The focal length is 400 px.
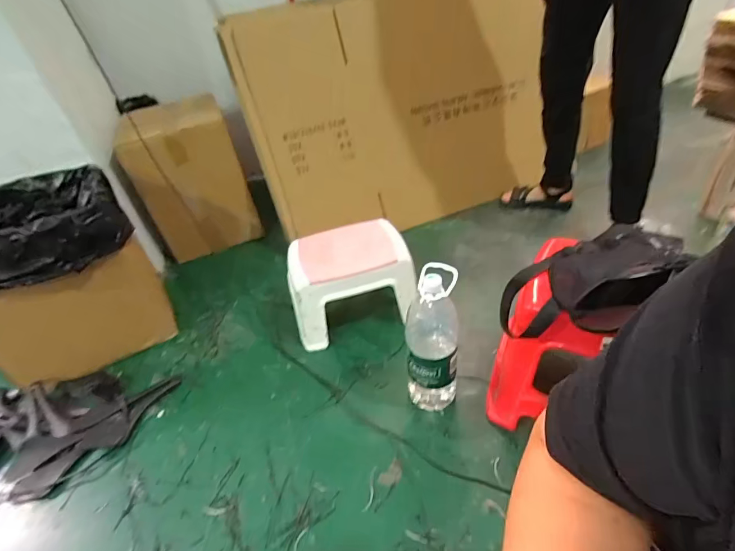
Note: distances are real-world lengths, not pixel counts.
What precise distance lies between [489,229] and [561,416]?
1.059m

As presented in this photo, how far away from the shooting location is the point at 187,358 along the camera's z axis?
1043 millimetres

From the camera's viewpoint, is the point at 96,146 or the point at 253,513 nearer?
the point at 253,513

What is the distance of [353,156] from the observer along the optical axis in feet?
4.263

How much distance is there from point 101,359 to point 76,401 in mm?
108

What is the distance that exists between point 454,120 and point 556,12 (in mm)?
470

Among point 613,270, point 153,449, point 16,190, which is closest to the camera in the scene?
point 613,270

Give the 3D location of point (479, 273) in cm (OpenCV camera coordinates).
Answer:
(33.2, -0.6, 118.8)

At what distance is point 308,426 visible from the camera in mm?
848

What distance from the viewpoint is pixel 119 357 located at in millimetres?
1047

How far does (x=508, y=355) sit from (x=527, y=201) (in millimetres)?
756

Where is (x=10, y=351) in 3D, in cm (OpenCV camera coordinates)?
(-81.8, 17.5, 92.1)

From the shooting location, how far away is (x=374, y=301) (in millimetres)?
1023

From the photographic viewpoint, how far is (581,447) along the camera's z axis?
29.5cm

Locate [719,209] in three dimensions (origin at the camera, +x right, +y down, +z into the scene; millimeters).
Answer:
(1016, -191, 1158)

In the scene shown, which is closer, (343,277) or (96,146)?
(343,277)

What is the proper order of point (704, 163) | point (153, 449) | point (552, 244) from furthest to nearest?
point (704, 163), point (153, 449), point (552, 244)

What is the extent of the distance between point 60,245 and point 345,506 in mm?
781

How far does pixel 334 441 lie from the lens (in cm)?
81.7

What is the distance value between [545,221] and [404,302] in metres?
0.627

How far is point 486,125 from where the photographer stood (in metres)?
1.475

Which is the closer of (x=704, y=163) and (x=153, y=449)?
(x=153, y=449)

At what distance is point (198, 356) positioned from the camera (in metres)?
1.043
